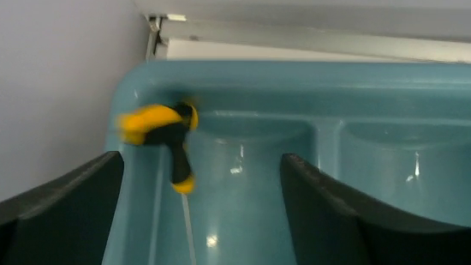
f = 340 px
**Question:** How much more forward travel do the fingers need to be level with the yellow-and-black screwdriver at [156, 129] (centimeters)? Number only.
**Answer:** 3.6

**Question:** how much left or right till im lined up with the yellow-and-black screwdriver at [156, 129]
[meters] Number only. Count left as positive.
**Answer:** +0.027

